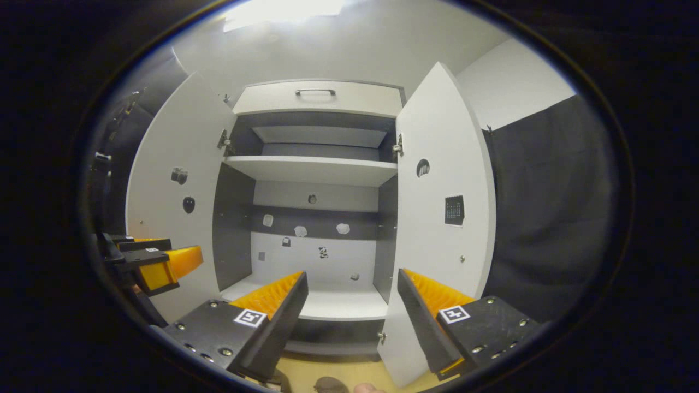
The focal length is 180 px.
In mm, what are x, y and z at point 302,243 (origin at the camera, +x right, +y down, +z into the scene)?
(-177, 178, 614)

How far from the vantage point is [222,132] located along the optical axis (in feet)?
1.12

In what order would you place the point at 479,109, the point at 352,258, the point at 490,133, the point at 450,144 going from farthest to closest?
1. the point at 479,109
2. the point at 490,133
3. the point at 352,258
4. the point at 450,144

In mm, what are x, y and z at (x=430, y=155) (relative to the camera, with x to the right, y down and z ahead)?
(133, -86, 263)

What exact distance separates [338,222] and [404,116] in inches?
17.97

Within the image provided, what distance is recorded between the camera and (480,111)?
3.234 ft

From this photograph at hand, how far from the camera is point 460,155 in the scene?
18.4cm

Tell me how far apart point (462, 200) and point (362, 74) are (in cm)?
163.3

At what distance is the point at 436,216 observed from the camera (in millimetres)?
237

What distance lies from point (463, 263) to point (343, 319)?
1.215 feet

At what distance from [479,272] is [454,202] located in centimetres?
10.6

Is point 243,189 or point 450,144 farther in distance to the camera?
point 243,189

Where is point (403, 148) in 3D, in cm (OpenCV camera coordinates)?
(12.3, -13.7, 37.5)

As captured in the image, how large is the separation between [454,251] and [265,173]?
0.56m

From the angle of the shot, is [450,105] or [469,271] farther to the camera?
[450,105]

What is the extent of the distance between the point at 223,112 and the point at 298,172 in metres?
0.31

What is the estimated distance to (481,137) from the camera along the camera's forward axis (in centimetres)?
15.1

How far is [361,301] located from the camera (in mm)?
468

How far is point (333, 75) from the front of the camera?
1.13m

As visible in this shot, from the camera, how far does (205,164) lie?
0.990 ft

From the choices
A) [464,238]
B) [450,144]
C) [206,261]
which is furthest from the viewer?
[206,261]

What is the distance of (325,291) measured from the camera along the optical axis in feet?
1.74

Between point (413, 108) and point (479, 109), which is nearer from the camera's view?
point (413, 108)
